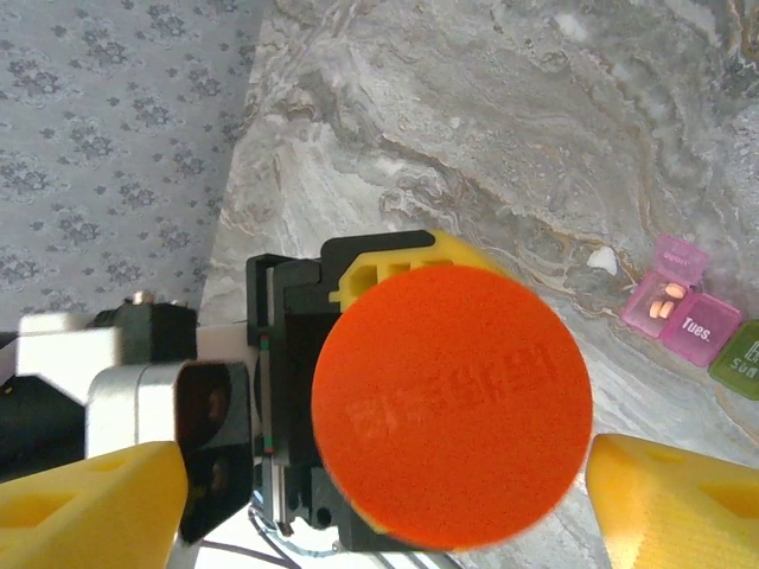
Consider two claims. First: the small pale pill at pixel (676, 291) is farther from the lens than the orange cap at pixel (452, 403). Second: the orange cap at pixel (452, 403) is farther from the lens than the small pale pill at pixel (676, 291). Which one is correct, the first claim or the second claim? the first claim
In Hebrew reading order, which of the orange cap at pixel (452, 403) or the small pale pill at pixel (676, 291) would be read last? the orange cap
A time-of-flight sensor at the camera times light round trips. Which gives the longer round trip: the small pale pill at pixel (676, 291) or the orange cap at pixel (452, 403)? the small pale pill
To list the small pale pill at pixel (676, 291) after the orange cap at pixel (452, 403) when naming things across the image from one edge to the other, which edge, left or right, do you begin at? left
